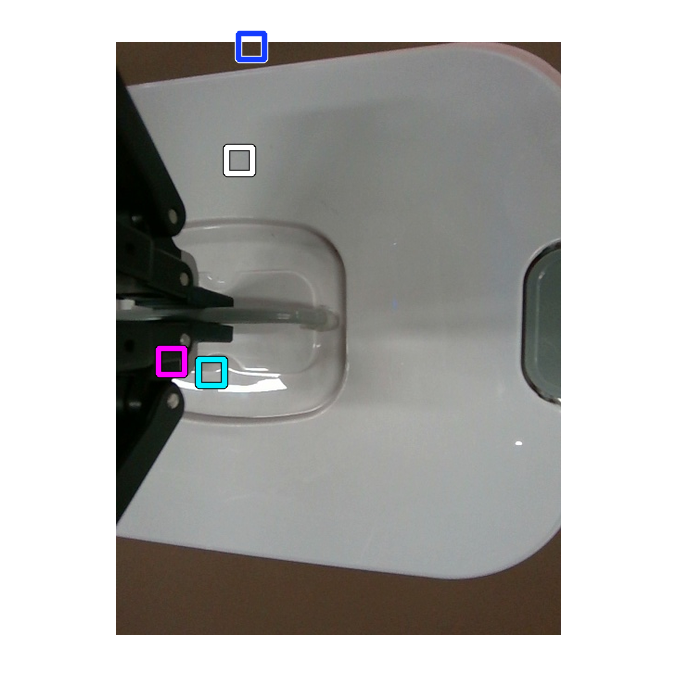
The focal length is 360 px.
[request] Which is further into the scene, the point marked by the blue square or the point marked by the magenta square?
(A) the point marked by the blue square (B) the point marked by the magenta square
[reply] (A) the point marked by the blue square
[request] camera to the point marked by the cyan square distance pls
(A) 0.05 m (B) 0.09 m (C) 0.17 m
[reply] (C) 0.17 m
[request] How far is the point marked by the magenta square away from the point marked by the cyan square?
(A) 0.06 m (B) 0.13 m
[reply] (A) 0.06 m
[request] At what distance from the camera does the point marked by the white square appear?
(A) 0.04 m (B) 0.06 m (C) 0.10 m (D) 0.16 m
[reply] (D) 0.16 m
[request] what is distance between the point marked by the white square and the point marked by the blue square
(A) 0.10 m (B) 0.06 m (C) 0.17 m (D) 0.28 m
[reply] (B) 0.06 m
